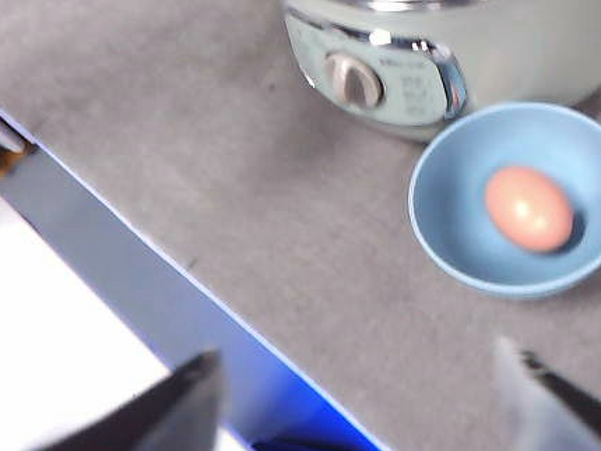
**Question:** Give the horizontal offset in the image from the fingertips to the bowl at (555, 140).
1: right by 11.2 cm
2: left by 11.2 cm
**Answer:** 1

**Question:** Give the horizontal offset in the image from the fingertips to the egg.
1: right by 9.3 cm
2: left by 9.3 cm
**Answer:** 1

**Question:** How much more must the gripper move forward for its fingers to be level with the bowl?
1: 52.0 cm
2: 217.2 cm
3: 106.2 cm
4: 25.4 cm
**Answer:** 4

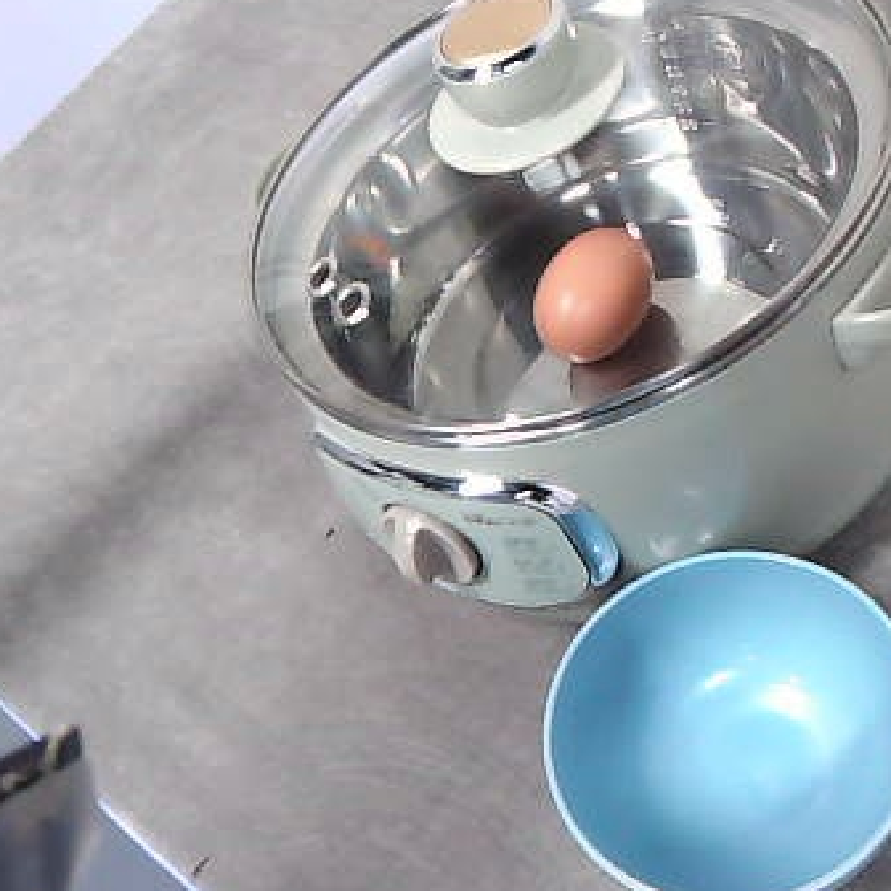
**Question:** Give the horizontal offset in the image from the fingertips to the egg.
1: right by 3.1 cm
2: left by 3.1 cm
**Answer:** 1

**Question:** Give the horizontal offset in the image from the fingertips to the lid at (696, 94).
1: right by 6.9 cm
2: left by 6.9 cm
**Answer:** 1

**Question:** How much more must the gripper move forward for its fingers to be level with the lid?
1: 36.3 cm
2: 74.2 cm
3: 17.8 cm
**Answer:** 1

